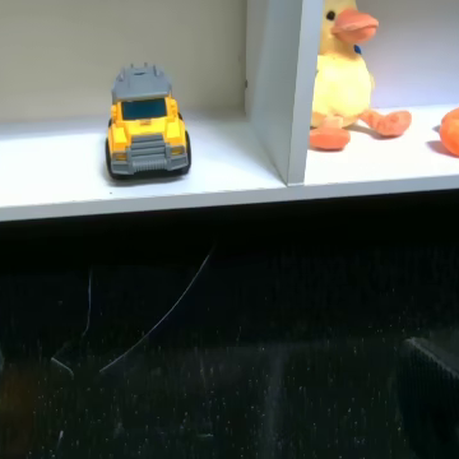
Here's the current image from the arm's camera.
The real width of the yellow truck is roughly 0.058 m.
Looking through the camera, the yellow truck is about 0.307 m away.
